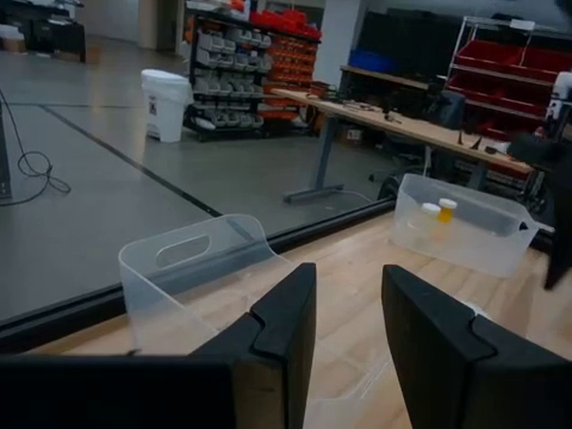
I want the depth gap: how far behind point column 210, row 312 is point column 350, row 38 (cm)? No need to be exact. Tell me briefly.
402 cm.
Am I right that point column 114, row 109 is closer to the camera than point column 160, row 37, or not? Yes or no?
yes
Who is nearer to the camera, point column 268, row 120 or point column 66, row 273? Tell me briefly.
Point column 66, row 273 sits closer.
